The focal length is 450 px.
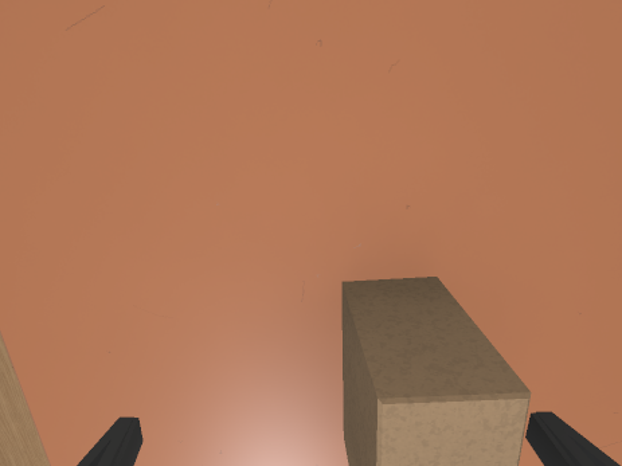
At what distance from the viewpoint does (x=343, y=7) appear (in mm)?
119

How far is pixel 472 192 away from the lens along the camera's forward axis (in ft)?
0.446

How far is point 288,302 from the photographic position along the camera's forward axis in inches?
5.63

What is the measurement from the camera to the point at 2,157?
0.404ft

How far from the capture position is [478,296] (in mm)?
146

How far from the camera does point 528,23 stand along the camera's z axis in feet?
0.405

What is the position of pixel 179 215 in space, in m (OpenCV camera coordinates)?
(-0.039, -0.005, 0.132)

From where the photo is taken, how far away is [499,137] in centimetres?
13.2

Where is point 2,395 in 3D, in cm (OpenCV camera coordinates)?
(-76.7, 40.4, 102.6)

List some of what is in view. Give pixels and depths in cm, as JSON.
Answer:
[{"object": "box", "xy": [427, 434], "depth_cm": 9.0}]

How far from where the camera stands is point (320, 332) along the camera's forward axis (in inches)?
5.78
